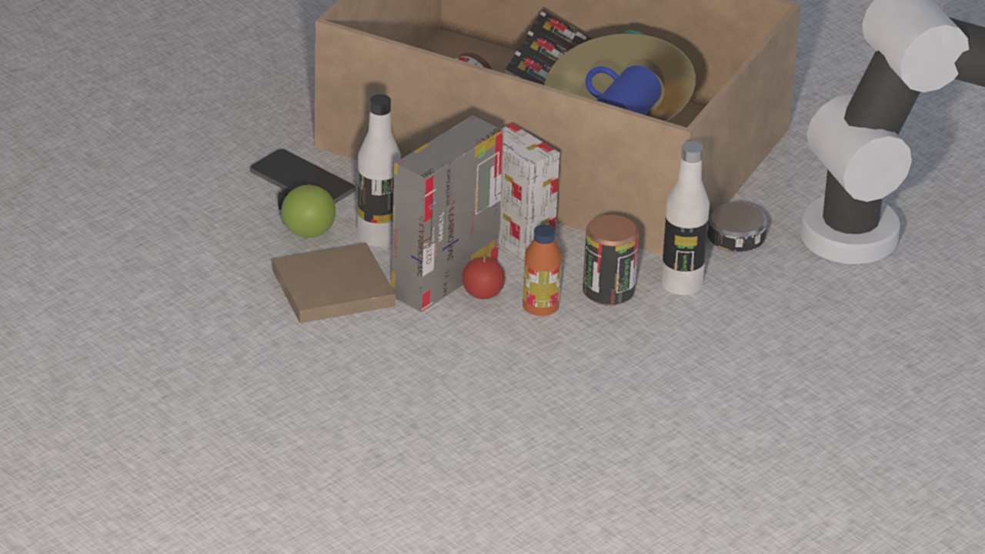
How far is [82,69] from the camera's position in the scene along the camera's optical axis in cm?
564.8

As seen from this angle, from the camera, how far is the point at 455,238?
5.151 metres

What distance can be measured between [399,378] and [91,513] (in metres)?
0.499

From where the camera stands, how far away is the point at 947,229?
537.1cm

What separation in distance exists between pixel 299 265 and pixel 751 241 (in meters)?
0.652

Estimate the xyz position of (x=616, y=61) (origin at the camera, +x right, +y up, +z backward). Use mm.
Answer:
(184, 320, -5451)

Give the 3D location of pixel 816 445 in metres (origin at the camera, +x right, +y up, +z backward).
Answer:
(0.436, -0.227, -4.939)

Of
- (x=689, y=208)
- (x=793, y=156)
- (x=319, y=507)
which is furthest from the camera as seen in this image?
(x=793, y=156)

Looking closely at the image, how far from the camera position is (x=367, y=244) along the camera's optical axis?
5.254 m

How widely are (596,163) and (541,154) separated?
101mm

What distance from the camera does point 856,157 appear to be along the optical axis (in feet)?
17.003

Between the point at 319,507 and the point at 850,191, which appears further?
the point at 850,191

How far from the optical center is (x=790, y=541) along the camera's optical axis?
477.2 cm

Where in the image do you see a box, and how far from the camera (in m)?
(525, 188), 5.203 m

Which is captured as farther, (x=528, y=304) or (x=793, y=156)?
(x=793, y=156)

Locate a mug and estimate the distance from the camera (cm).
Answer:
(628, 88), 529.2 cm

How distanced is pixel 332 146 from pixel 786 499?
1.016 m

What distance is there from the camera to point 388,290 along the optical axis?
516.2cm

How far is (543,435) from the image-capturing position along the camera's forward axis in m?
4.939
